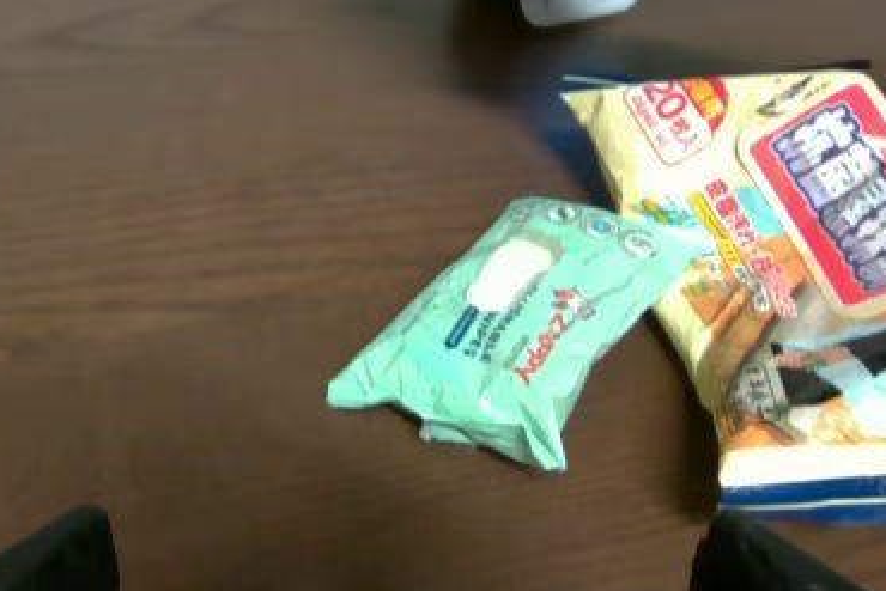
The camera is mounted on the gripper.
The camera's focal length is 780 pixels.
### Could you estimate how far the teal packet is from the fingertips of the gripper?
(1) 60 cm (2) 38 cm (3) 15 cm (4) 24 cm
3

